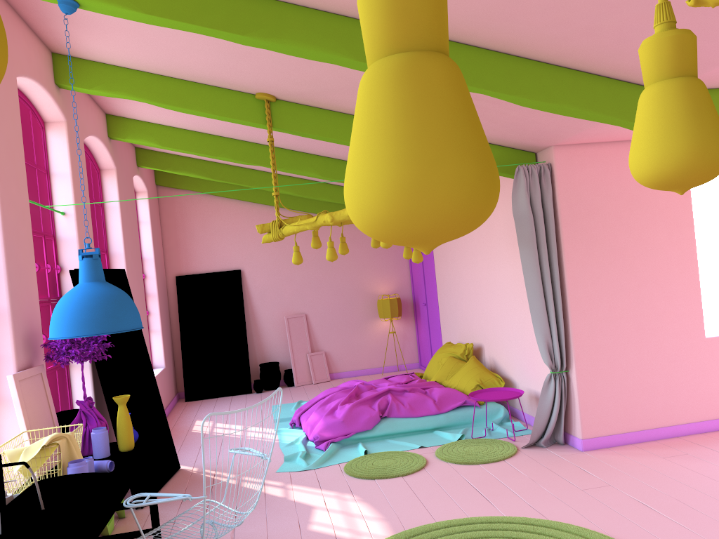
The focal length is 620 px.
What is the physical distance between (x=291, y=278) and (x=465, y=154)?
36.8 ft

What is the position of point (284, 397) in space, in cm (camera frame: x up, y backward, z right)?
(-199, -1026, -123)

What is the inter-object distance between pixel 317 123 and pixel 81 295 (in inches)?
121

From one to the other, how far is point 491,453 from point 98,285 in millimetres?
4077

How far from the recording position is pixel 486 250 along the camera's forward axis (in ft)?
25.8

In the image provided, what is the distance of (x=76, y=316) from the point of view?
3.47 metres

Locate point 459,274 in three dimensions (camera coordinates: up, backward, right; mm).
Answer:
(38, -9025, 1450)

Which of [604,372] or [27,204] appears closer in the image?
[27,204]

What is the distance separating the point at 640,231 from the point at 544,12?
326cm

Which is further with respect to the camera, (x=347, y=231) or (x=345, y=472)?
(x=347, y=231)

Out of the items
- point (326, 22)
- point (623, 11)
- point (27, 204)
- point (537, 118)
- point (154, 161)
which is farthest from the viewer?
point (154, 161)

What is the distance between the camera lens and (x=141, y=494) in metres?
3.46

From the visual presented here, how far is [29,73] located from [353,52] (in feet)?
8.96

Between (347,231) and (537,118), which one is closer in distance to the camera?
(537,118)

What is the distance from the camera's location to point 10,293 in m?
4.07

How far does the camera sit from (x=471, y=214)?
0.38 m

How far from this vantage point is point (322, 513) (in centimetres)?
503

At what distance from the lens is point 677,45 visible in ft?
2.20

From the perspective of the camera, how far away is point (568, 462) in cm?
566

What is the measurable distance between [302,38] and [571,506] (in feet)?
12.6

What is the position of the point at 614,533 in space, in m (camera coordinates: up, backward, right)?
(-1.71, -4.16, 1.71)

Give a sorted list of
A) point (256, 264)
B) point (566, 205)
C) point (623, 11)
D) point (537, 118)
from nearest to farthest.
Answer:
point (623, 11) < point (537, 118) < point (566, 205) < point (256, 264)

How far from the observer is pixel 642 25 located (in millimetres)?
3456
